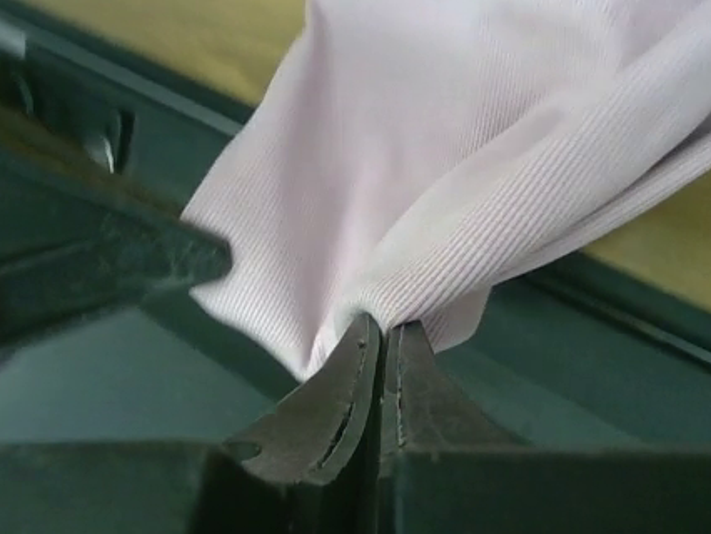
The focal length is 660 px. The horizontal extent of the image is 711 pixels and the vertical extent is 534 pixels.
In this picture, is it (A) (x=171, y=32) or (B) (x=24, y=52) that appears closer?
(A) (x=171, y=32)

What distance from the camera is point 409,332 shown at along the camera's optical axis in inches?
5.01

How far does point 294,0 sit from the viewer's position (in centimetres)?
31.1

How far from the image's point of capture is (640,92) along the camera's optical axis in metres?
0.18

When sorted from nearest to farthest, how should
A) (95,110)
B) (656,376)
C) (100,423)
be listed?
(656,376) < (95,110) < (100,423)

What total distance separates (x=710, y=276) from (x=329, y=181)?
150 millimetres

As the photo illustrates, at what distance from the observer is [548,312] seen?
0.881 feet

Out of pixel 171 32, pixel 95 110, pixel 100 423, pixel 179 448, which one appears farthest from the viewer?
pixel 100 423

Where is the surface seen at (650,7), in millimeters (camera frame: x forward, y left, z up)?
(215, -101, 89)

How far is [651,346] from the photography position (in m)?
0.25

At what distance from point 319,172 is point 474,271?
126mm

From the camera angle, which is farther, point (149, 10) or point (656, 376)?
point (149, 10)

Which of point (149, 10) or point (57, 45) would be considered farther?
point (57, 45)

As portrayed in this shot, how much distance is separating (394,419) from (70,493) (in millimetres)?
57

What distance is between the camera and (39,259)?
0.648 feet

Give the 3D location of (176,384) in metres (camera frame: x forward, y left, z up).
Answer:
(0.417, 0.109, -0.072)

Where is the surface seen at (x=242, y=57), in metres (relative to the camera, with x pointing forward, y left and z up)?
(0.336, 0.057, 0.106)

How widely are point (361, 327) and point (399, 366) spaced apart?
0.03 metres

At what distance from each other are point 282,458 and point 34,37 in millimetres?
438

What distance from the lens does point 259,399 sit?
0.38 metres

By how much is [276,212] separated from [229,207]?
0.02 m

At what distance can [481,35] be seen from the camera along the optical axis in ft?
0.82

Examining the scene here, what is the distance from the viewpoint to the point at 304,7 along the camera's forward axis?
0.31m
